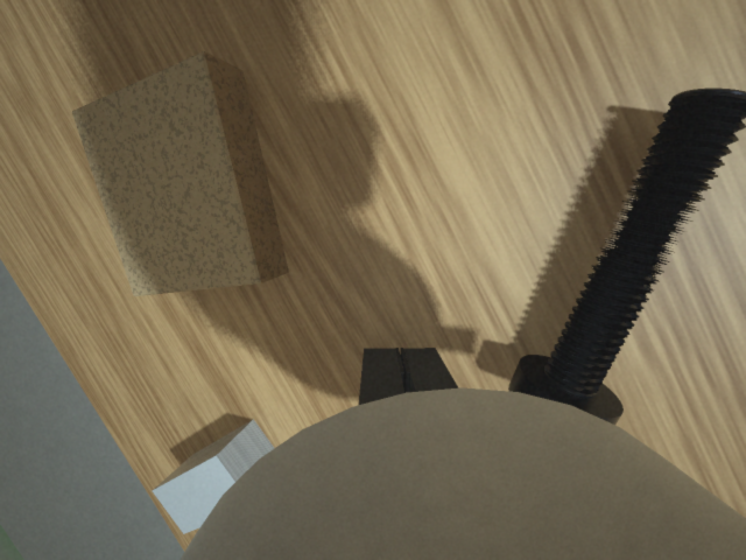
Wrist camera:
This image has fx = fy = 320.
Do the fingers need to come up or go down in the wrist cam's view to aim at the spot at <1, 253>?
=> up
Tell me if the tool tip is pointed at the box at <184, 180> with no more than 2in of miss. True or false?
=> false
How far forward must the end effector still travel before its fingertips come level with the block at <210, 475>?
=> 0.8in
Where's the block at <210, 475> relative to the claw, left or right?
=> left
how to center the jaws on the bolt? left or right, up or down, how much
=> right: 2.3in, up: 2.0in
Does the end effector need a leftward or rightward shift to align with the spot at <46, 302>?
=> left
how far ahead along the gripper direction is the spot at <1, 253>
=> 3.6in
